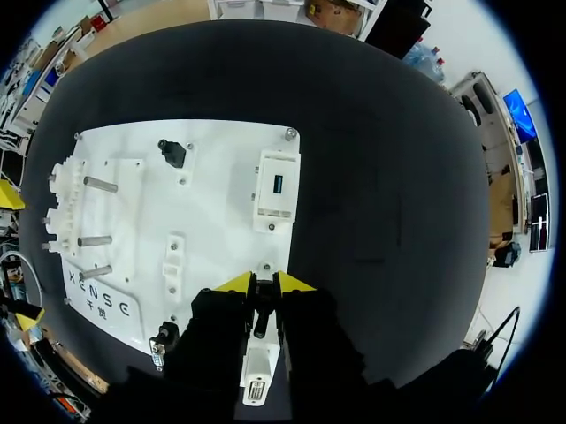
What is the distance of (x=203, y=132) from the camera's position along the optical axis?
14.8cm

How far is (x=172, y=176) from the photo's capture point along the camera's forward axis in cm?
14.3

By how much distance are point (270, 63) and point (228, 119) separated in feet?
0.298

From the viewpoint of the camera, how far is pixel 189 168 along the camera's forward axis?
0.144 meters

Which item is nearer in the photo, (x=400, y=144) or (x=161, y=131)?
(x=161, y=131)

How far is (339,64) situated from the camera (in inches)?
6.76

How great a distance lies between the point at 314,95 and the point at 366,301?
0.212m

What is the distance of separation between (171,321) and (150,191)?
121 mm

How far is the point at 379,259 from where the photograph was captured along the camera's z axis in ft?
0.503

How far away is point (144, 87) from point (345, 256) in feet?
0.959

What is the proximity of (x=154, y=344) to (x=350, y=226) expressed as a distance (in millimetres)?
192

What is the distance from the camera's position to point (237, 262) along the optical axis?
14.0 cm

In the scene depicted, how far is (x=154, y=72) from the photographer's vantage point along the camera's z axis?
0.155 m

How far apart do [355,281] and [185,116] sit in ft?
0.740

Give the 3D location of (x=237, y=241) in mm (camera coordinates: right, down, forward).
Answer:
(-28, 27, 142)

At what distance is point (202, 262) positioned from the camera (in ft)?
0.453

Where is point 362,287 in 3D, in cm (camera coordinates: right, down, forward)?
(8.3, 7.6, 15.0)

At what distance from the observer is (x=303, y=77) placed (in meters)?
0.166

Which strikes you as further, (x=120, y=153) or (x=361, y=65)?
(x=361, y=65)

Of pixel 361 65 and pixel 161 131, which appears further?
pixel 361 65

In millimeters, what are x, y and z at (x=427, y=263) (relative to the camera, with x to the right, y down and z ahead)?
(182, 67, 156)
